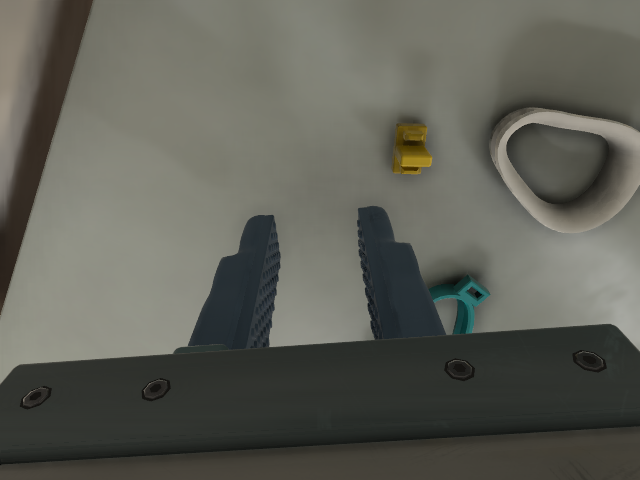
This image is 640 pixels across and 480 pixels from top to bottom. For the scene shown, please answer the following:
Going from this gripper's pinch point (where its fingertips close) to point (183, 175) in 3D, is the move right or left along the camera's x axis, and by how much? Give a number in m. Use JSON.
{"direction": "left", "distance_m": 0.059}

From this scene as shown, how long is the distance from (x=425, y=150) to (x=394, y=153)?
0.014 meters

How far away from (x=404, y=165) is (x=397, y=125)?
0.76 inches

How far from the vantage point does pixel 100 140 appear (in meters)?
0.177

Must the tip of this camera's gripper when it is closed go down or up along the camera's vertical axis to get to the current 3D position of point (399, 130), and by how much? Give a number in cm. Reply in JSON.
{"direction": "up", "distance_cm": 4.1}

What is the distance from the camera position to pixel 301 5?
153mm

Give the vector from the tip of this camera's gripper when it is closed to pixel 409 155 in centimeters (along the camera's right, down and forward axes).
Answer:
(3.5, -3.0, -0.3)

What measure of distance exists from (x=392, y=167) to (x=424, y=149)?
0.016m

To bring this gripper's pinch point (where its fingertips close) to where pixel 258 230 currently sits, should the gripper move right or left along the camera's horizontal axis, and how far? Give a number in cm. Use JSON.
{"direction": "left", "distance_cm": 2.1}

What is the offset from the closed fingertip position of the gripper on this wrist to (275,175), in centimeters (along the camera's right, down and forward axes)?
(-1.9, -2.6, 2.0)

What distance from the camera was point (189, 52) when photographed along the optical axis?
0.160 meters

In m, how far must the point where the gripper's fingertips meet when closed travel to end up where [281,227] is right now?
0.037

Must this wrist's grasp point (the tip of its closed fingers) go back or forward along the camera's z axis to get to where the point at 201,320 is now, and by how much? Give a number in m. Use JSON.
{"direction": "back", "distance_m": 0.057}

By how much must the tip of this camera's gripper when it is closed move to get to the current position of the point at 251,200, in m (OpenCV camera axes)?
(-0.030, -0.015, 0.026)

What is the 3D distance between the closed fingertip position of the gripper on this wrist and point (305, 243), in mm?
38

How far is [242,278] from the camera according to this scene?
0.121 metres

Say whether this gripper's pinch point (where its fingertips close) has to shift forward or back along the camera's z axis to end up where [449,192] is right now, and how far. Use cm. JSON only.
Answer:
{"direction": "forward", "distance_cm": 2.5}

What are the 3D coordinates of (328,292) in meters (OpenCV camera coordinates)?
(0.004, 0.027, 0.215)

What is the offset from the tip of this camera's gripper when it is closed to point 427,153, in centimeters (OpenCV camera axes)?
(4.2, -3.1, -0.1)

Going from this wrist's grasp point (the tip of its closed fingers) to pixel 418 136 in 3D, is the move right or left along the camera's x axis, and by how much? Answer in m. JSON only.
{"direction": "right", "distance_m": 0.039}
